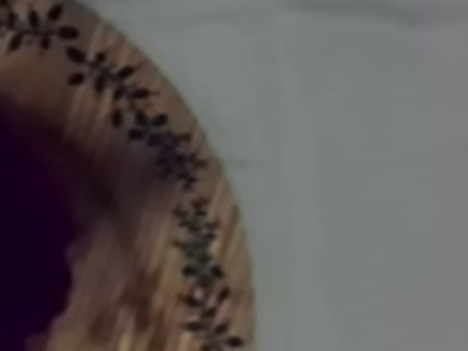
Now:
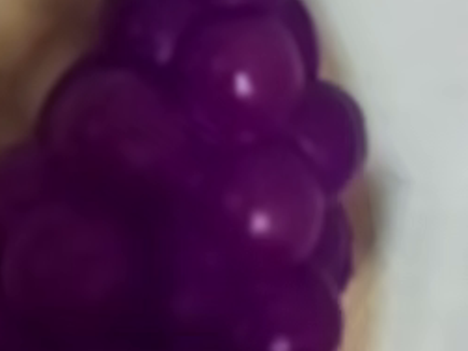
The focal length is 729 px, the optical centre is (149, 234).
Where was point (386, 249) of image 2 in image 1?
[245, 209]
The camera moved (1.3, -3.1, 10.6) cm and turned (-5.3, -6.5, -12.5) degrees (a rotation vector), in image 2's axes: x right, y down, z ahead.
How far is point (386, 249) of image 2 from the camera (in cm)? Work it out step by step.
Same point in image 1: (245, 209)
Lens distortion: too large to triangulate
Depth ≈ 20.2 cm
